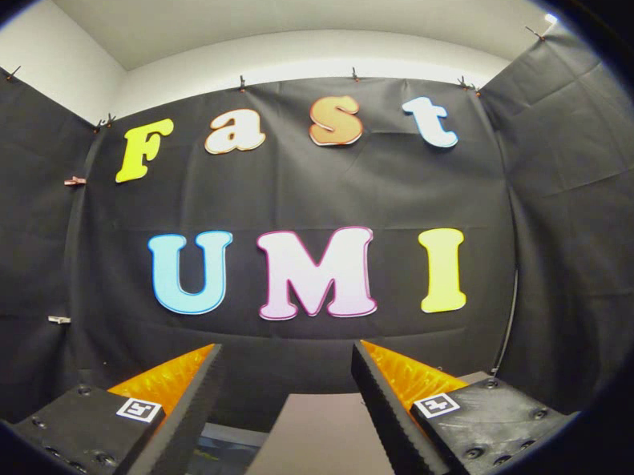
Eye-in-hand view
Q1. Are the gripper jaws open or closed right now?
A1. Open

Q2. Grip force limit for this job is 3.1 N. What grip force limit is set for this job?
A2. 3.1 N

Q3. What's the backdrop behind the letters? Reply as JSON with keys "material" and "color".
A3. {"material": "cloth", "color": "black"}

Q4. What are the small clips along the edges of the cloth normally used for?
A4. Holding fabric in place

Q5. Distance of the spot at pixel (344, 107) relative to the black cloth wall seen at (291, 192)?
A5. About 46.3 cm.

